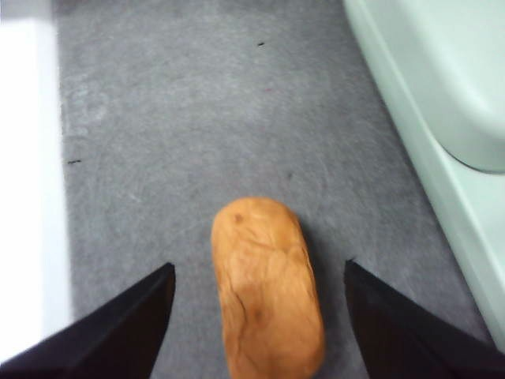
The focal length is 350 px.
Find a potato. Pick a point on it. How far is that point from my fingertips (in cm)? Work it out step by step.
Where the fingertips would meet: at (261, 273), depth ≈ 12.3 cm
Potato: at (271, 315), depth ≈ 15.5 cm
Ahead = object depth - fingertip depth = 15.5 - 12.3 = 3.2 cm
Right of the fingertips ≈ 0.4 cm
Down from the fingertips ≈ 2.6 cm
Total distance = √(ahead² + right² + down²) = √(3.2² + 0.4² + 2.6²) = 4.1 cm
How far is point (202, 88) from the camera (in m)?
0.257
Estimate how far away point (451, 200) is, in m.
0.168
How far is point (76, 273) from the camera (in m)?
0.211
